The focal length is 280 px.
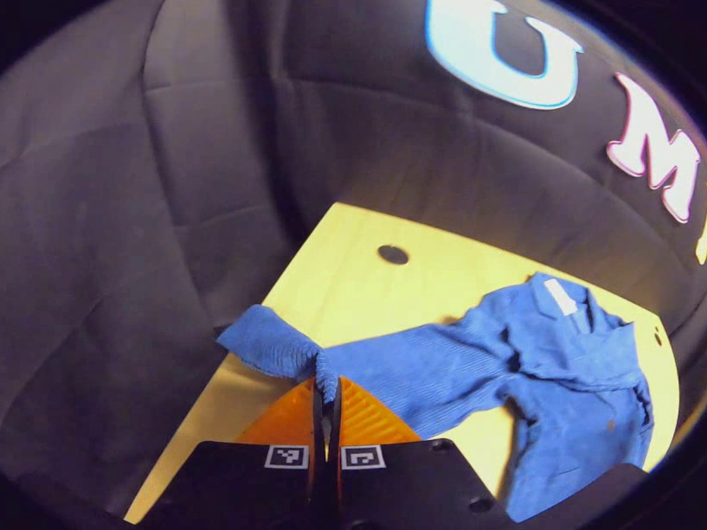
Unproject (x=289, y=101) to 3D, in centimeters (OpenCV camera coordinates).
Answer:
(-10.3, -33.5, 40.5)

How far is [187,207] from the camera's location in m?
0.479

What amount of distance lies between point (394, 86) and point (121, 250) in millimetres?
563

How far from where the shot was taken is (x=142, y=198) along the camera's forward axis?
15.16 inches

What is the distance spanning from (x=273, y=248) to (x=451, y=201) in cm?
42.1

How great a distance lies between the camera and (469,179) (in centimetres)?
45.2

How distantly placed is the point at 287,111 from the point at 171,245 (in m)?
0.380

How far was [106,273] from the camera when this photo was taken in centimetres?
33.2

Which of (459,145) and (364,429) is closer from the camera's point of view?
(364,429)

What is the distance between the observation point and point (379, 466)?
5.9 centimetres

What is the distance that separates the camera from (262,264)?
0.670 m

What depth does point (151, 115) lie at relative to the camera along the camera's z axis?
32.0 cm

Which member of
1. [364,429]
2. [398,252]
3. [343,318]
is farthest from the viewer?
[398,252]

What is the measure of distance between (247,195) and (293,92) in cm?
26.9

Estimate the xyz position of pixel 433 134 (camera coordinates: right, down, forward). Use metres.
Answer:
(0.141, -0.253, 0.410)

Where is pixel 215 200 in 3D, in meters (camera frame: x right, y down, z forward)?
(-0.283, -0.160, 0.510)

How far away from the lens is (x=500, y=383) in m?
0.246

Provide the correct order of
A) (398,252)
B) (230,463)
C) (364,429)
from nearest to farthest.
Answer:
(230,463)
(364,429)
(398,252)

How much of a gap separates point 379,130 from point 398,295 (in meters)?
0.313

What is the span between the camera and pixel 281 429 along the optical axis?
8.3 centimetres

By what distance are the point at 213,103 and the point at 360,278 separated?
0.455 m

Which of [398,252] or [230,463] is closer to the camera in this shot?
[230,463]

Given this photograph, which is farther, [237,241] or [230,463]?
[237,241]
